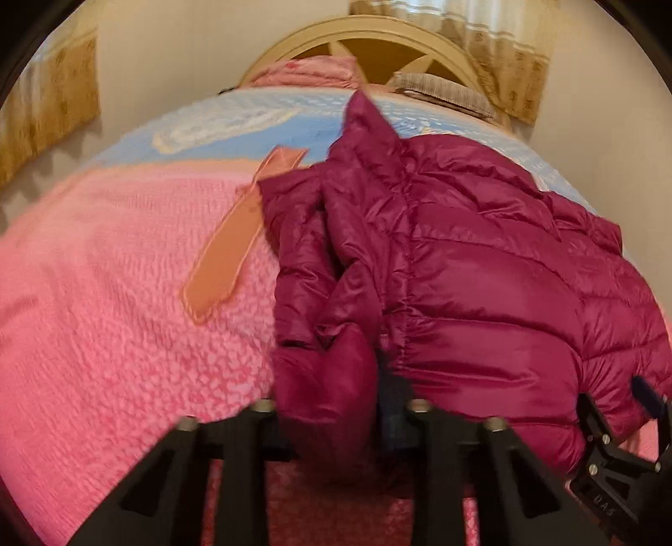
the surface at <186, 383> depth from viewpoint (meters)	0.11
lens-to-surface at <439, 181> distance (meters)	0.17
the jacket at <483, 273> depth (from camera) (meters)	0.12
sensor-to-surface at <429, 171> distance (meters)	0.18
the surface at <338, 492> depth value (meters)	0.09
